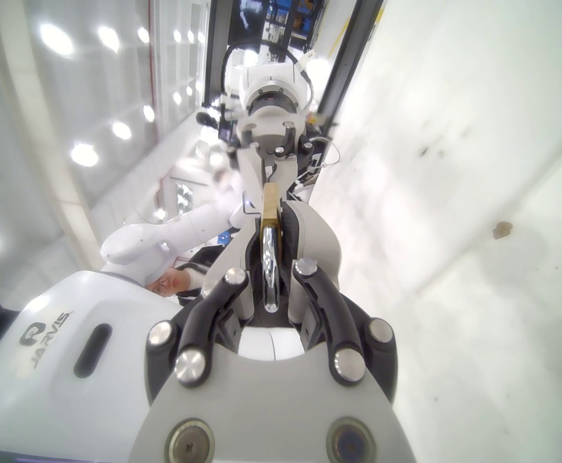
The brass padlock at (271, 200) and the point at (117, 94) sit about 16 ft from each other.
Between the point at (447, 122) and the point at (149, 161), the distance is 18 ft.
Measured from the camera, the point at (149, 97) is 14 ft away.
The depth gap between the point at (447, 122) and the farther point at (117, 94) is 11 ft.
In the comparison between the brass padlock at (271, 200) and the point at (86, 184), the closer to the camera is the brass padlock at (271, 200).
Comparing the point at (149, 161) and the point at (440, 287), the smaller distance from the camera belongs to the point at (440, 287).
